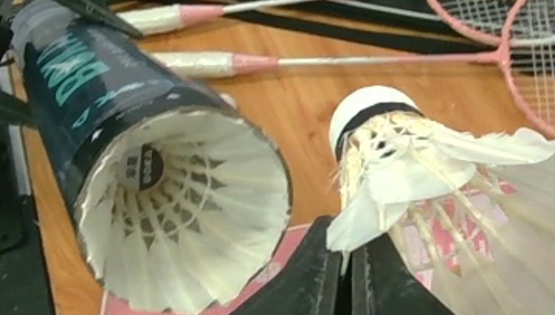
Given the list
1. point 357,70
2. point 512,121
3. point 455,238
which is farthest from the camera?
point 357,70

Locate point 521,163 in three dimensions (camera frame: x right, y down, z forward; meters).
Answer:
(0.048, 0.001, 0.125)

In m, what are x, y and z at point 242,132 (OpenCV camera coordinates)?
(-0.010, -0.007, 0.204)

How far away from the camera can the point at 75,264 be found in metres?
0.587

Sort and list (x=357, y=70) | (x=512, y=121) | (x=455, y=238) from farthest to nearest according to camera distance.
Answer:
(x=357, y=70), (x=512, y=121), (x=455, y=238)

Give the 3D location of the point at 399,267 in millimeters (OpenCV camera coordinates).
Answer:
(20, 18, 110)

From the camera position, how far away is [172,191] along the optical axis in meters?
0.227

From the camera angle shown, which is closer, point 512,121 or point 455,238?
point 455,238

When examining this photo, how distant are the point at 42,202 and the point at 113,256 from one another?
1.485 feet

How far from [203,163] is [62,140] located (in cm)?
5.0

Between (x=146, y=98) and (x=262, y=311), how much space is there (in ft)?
0.422

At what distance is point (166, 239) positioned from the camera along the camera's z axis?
0.217 metres

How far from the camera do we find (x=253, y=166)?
0.212 meters

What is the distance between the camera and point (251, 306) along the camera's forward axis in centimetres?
9.6

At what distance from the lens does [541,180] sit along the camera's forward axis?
13.1 cm

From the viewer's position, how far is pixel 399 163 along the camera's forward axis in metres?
0.127

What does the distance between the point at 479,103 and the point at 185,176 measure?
468 millimetres

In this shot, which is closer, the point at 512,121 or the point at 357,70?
the point at 512,121

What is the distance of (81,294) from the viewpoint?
0.572m

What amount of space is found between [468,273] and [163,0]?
2.114ft

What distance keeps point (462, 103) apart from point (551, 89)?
0.086m

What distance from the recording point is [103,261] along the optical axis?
196 millimetres
